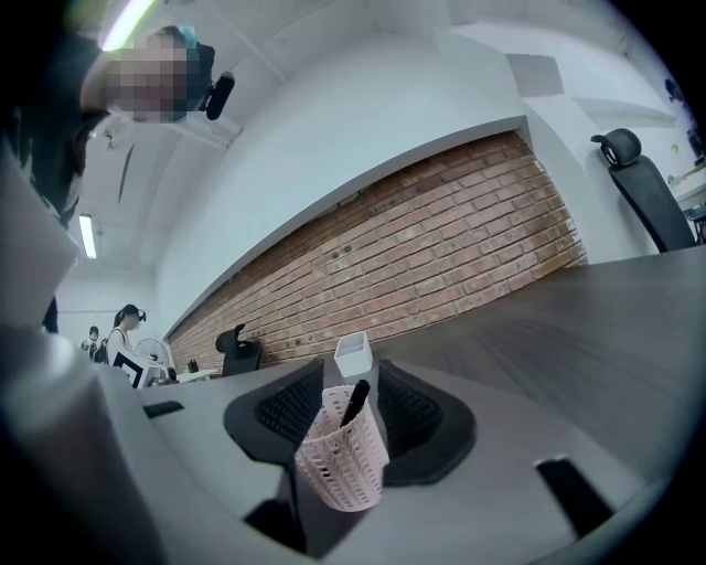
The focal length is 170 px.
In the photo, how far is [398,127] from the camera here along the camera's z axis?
573 mm

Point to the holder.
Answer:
(342, 457)

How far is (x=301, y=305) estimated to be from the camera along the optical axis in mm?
888

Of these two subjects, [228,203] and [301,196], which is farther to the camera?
[228,203]

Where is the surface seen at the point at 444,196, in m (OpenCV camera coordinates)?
(0.395, -0.362, 0.633)

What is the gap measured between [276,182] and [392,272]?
0.823m

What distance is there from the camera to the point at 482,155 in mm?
555

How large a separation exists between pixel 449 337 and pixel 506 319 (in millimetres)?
167

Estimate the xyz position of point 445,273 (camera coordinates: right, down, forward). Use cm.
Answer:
(37.1, -2.6, 62.5)

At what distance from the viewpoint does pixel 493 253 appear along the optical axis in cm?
55.3

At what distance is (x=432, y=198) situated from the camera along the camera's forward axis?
650 millimetres

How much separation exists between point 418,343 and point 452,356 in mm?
173

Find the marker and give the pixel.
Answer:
(354, 402)

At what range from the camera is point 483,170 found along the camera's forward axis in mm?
559

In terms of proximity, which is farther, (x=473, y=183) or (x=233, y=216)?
(x=233, y=216)

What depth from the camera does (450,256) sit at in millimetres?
618

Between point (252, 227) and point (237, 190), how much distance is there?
44.4 cm

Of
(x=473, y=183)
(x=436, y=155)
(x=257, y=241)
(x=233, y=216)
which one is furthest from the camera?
(x=233, y=216)

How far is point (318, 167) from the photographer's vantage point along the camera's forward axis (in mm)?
724
